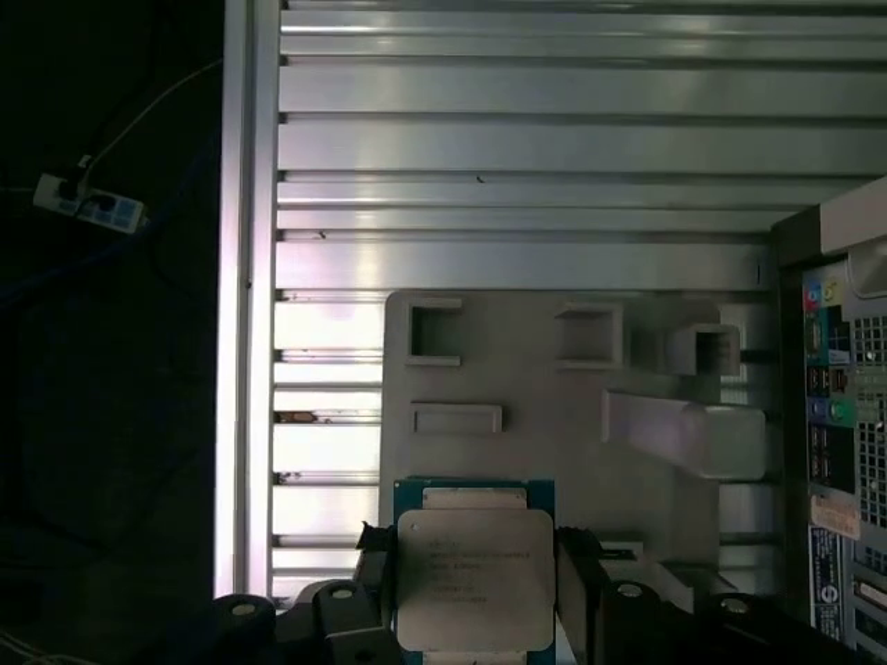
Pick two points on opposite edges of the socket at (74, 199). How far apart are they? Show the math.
True size ≈ 24.2 cm
Endpoints: (36, 188), (145, 221)
Apparent size = √((145 − 36)² + (221 − 188)²) = 114 px
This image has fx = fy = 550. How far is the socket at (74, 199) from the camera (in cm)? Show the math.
Depth = focal length × true size / apparent size = 550 × 24.2 / 114 = 116.8 cm
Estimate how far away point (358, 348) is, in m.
0.358
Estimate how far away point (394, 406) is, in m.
0.349
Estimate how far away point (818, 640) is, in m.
0.094
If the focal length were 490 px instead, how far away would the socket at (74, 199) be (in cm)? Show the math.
Depth = focal length × true size / apparent size = 490 × 24.2 / 114 = 104.0 cm
